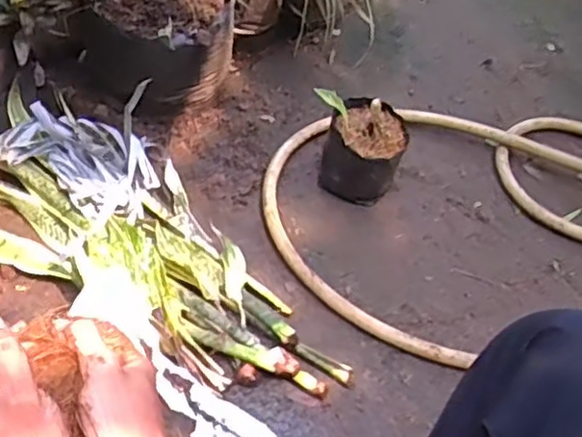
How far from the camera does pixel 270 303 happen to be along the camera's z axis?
885mm

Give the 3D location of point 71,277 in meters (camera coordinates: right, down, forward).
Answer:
(-0.283, 0.076, 0.856)

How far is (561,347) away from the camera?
413mm

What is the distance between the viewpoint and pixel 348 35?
1.180 meters

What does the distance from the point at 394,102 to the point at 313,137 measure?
0.193 m

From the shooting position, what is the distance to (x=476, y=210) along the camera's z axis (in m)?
1.043

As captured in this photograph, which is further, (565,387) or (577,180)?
(577,180)

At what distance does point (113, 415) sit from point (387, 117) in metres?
0.659

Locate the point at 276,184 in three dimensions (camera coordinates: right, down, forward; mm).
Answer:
(-22, -52, 1012)

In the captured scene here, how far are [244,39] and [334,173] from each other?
0.325m

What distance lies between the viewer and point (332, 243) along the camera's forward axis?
96.8 cm

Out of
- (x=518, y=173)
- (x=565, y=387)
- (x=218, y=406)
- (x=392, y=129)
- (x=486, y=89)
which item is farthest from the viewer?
(x=486, y=89)

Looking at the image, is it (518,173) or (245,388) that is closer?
(245,388)

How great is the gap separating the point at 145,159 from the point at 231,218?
0.148 m

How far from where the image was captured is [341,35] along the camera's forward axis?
3.887 ft

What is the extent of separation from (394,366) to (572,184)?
0.457 metres

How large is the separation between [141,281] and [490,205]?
553 mm

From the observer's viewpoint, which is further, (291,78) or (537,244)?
(291,78)

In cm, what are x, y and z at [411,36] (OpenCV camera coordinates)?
(22.1, -33.7, 124.7)

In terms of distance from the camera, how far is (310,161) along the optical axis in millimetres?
1040

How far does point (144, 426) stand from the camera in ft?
1.396

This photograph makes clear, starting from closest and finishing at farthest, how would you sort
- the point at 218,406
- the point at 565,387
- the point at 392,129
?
the point at 565,387 → the point at 218,406 → the point at 392,129

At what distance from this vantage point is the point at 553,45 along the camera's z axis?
131.9 cm
